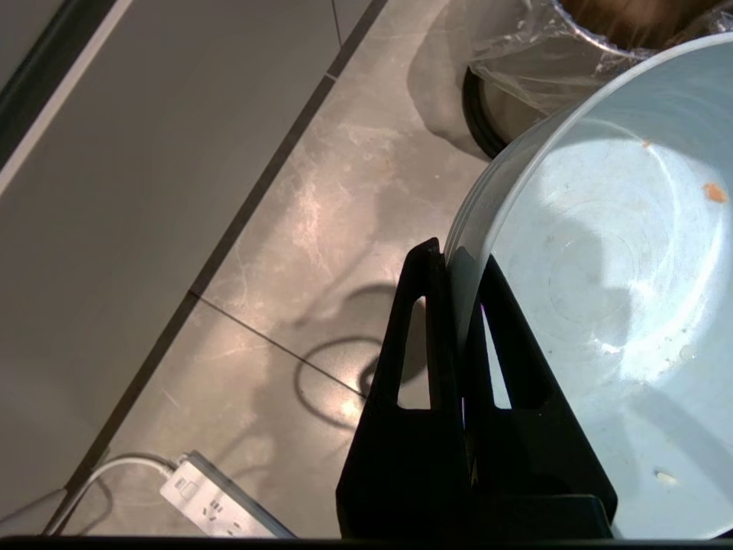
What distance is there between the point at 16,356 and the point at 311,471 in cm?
41.2

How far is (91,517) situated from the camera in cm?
68.5

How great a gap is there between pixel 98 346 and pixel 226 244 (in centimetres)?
26.0

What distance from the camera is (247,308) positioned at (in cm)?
69.1

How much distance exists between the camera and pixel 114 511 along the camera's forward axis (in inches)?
26.90

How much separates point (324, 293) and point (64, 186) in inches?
15.69

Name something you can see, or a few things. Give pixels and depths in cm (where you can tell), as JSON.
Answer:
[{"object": "dish", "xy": [680, 289]}, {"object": "white power strip", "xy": [219, 496], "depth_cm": 66.7}]

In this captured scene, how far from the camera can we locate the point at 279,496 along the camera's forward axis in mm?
675

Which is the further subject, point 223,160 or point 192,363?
point 192,363

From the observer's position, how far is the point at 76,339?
16.77 inches

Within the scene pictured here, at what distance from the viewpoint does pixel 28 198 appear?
298 mm

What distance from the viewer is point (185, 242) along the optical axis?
1.689 ft

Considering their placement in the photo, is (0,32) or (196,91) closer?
(0,32)

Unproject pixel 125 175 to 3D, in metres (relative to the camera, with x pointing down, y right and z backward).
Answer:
(-0.070, -0.170, -0.367)

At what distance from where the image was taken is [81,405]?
496 mm

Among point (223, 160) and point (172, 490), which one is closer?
point (223, 160)

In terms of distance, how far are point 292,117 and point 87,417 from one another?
390 millimetres

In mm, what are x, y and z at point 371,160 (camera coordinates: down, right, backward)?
(-158, 7, -697)
